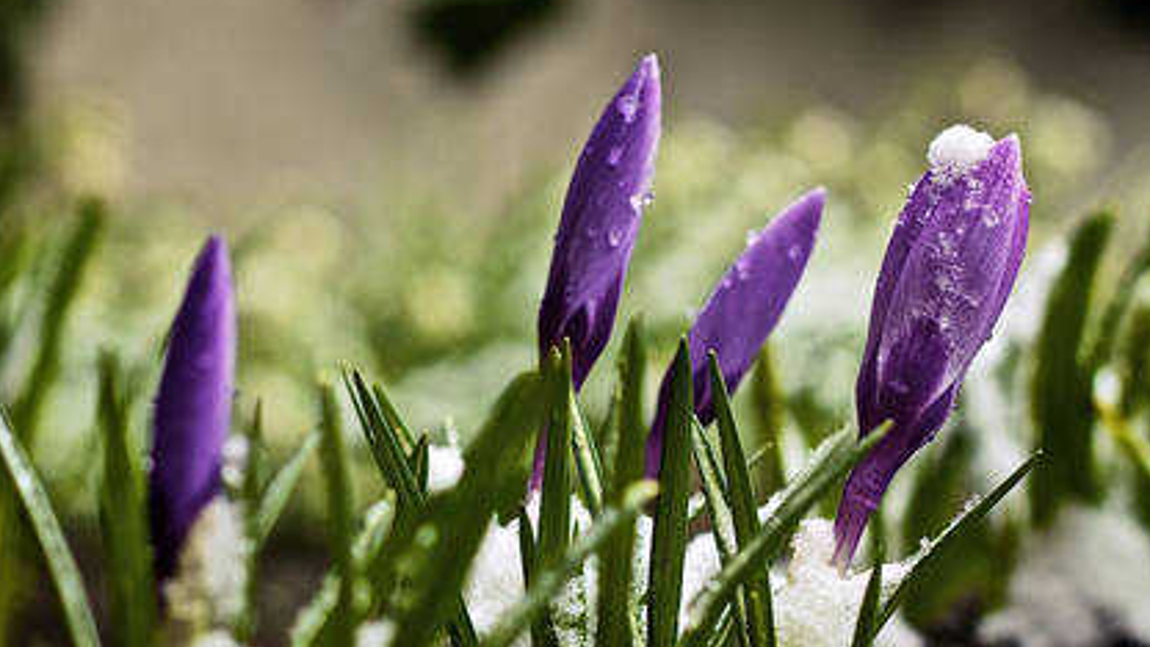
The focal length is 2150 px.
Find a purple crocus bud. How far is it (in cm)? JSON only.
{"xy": [935, 308], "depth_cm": 21.6}
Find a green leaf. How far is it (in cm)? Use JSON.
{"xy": [617, 565], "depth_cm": 20.8}
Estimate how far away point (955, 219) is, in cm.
21.3
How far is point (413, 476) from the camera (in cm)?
22.3
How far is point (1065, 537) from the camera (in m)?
0.358
